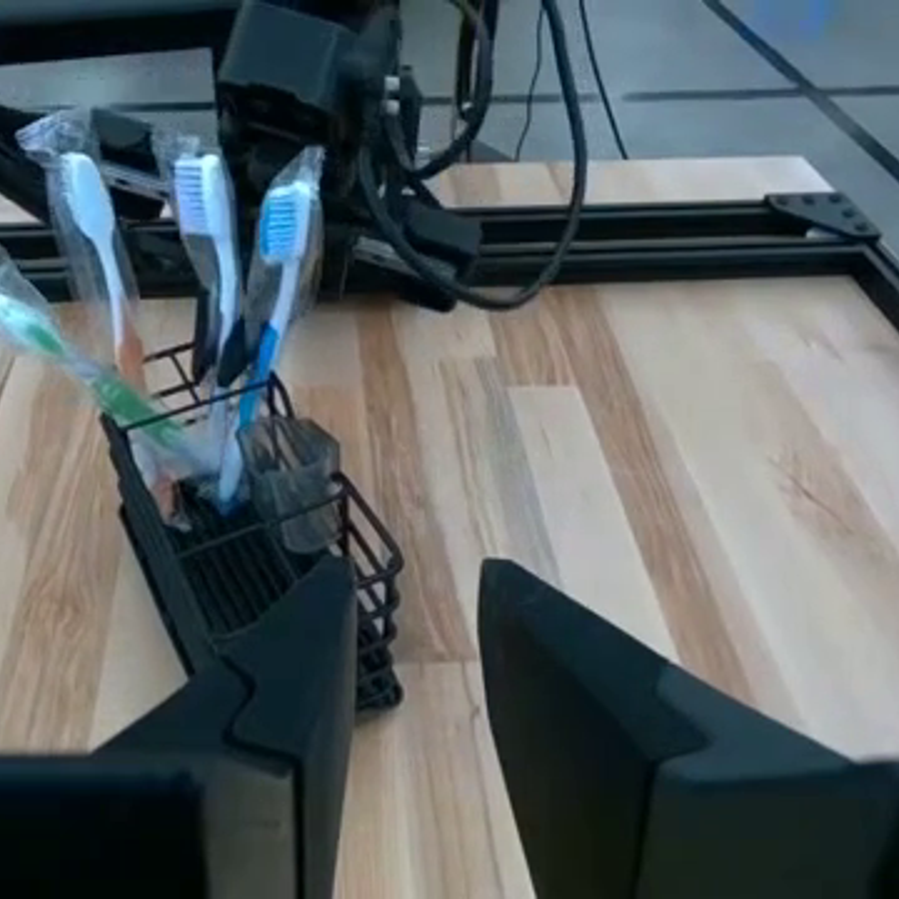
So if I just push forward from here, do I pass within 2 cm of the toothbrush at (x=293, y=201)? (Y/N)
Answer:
N
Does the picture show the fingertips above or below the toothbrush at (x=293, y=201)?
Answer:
In the picture, the fingertips are below the toothbrush at (x=293, y=201).
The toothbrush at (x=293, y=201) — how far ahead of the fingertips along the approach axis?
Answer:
23.7 cm from the fingertips.
